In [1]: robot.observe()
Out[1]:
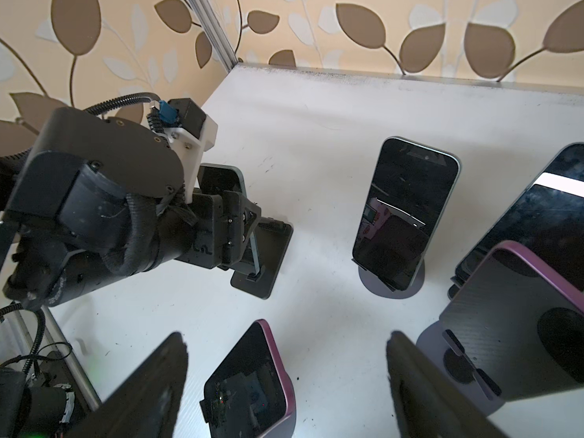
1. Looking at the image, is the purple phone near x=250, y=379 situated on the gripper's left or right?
Left.
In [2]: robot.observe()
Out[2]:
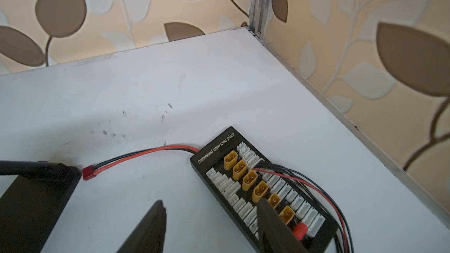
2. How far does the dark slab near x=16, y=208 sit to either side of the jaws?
20.7 cm to the left.
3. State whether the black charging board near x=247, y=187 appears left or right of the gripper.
Right.
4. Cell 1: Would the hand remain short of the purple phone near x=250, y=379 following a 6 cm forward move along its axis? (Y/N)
Y.
